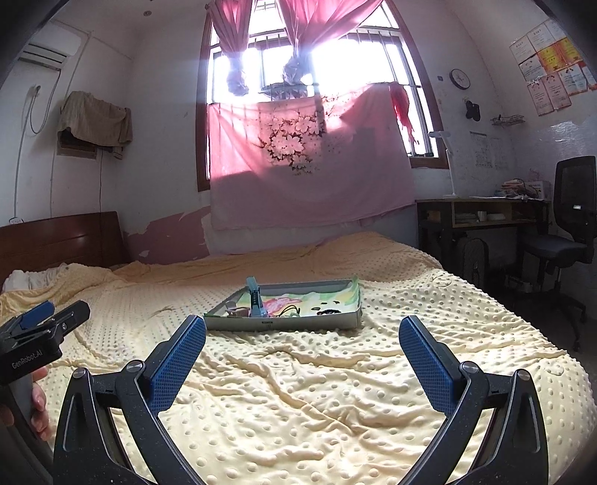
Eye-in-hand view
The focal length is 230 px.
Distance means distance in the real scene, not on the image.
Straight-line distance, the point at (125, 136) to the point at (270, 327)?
around 81.6 inches

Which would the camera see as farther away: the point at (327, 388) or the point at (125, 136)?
the point at (125, 136)

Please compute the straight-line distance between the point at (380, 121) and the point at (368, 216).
around 26.1 inches

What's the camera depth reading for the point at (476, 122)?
around 46.3 inches

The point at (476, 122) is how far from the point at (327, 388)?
around 79.4 inches

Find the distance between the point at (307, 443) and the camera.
around 7.1 inches

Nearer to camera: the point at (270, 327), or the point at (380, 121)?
the point at (270, 327)

